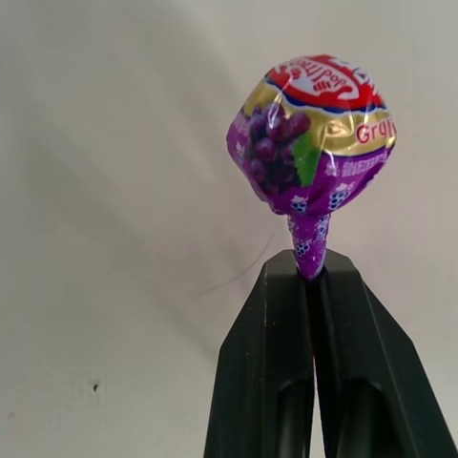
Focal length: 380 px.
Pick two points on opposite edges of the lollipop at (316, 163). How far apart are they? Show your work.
Real size ≈ 2.7 cm
Endpoints: (236, 115), (361, 190)
Size in the image = √((361 − 236)² + (190 − 115)²) = 146 px
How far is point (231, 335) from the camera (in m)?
0.067
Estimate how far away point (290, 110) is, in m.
0.065
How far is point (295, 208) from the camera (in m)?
0.067
